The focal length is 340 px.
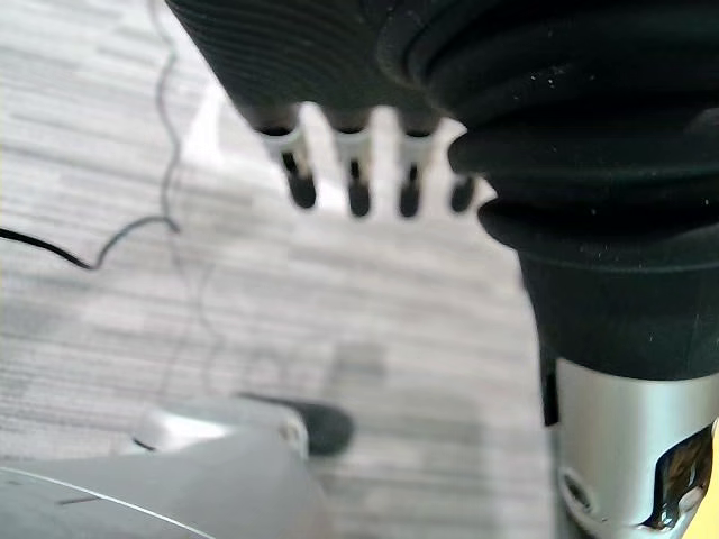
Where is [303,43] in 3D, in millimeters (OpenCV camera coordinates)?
(-14, -52, 75)

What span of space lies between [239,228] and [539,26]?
0.579 m

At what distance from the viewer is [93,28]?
666 mm

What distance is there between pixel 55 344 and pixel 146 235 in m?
0.187

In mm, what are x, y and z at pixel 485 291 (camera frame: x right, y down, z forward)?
(218, 19, 633)

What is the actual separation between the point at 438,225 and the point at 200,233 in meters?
0.431

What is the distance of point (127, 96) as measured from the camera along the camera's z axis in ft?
2.042

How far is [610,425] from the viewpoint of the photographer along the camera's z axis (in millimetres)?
67

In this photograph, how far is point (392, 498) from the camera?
0.461 meters

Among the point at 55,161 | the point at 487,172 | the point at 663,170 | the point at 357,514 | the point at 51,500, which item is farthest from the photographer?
the point at 55,161

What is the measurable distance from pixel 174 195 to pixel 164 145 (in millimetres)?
109

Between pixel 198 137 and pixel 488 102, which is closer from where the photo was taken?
pixel 488 102

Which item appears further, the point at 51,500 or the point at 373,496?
the point at 373,496

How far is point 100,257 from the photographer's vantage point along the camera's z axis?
498mm

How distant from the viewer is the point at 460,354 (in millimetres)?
569

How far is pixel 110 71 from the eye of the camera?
2.081 ft

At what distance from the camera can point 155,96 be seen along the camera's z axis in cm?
63.8

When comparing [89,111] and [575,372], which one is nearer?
[575,372]

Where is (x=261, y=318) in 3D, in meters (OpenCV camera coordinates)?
(-0.165, 0.057, 0.519)

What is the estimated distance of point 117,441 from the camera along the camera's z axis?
41.5 cm

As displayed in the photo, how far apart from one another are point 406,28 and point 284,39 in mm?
28

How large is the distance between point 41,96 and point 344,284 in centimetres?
61.8

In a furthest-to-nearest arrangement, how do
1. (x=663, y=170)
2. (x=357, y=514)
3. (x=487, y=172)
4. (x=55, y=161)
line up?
(x=55, y=161) → (x=357, y=514) → (x=487, y=172) → (x=663, y=170)
